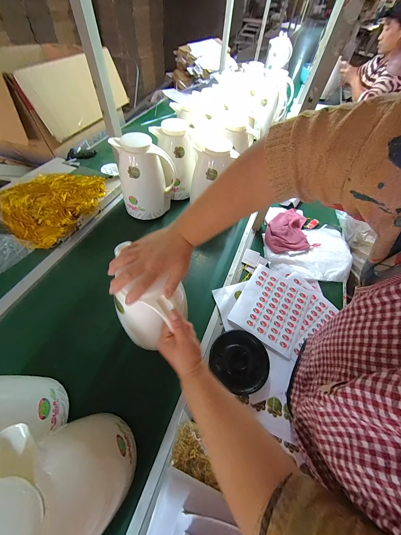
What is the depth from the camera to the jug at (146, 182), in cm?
67.3
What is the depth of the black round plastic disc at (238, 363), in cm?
48.6
